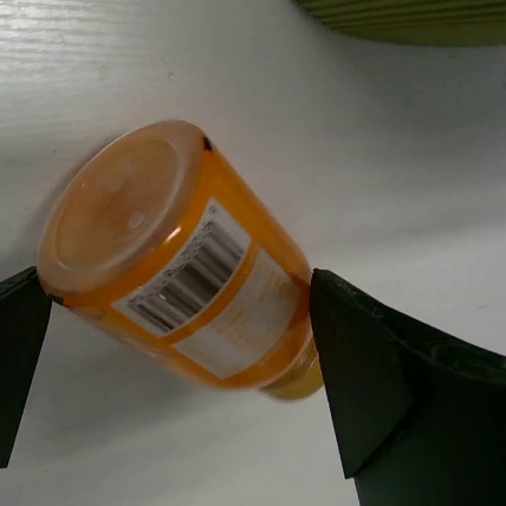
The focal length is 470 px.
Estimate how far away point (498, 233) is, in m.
0.262
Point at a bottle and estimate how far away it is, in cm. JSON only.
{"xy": [162, 251], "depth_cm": 10.7}
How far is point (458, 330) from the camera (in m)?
0.271
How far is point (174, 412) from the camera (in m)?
0.208
